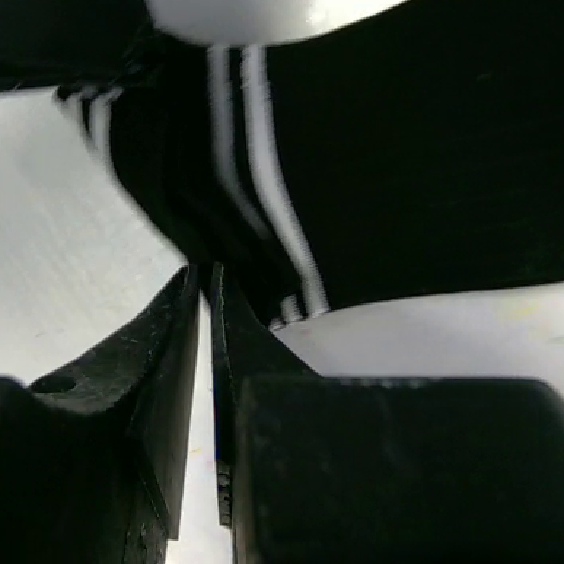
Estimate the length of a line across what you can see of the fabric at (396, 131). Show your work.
Actual size ≈ 7.6 cm
Edges: (370, 18), (433, 292)
Apparent size = √((433 - 370)² + (292 - 18)²) = 281 px
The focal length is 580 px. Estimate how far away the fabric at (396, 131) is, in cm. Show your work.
Depth = focal length × actual size / apparent size = 580 × 7.6 / 281 = 15.7 cm
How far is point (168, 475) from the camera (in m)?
0.082
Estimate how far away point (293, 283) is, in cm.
16.4
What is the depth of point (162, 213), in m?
0.175
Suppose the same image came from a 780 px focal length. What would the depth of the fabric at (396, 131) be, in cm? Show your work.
Depth = focal length × actual size / apparent size = 780 × 7.6 / 281 = 21.1 cm
